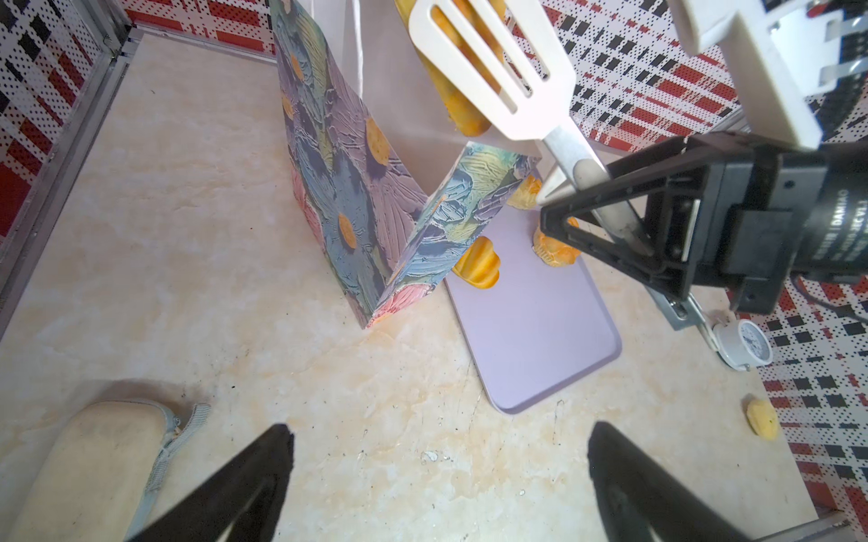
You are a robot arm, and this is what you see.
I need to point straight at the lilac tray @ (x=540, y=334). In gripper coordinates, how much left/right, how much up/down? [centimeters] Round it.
Right 16 centimeters, down 21 centimeters.
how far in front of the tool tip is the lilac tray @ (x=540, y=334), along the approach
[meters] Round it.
Roughly 0.32 meters.
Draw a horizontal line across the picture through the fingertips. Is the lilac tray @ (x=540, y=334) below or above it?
Above.
